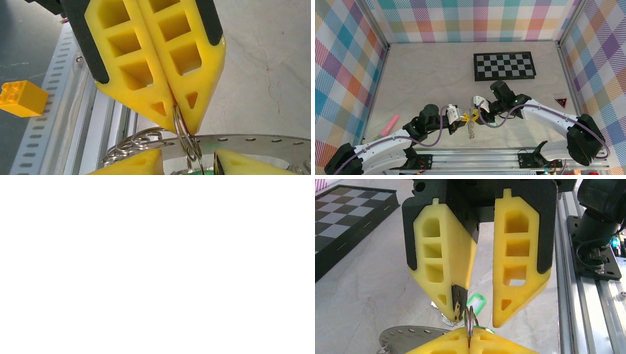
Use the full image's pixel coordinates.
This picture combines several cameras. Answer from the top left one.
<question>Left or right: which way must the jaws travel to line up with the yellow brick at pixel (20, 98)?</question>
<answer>left</answer>
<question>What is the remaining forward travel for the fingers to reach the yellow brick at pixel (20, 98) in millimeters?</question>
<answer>about 160mm</answer>
